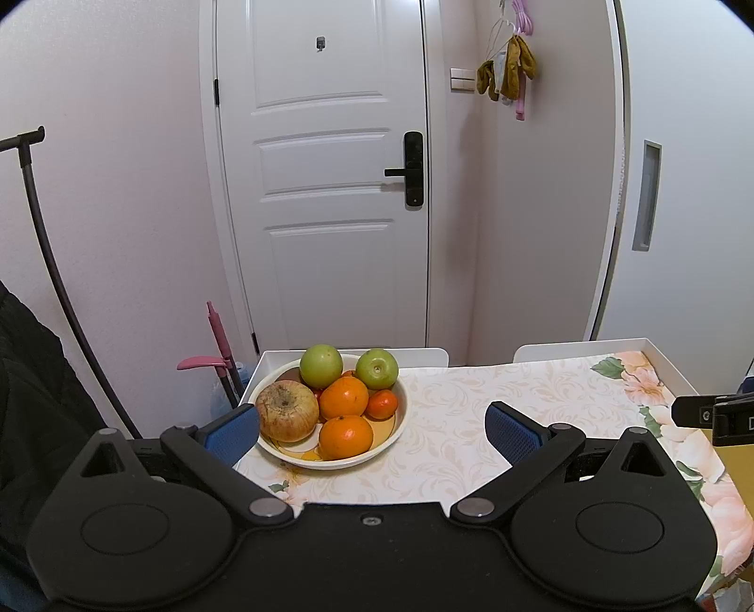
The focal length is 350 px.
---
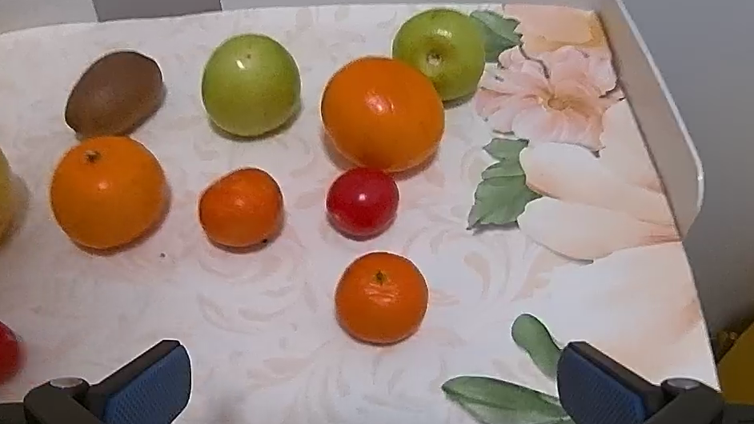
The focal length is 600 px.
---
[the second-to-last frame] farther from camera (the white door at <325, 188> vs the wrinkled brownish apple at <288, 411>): the white door
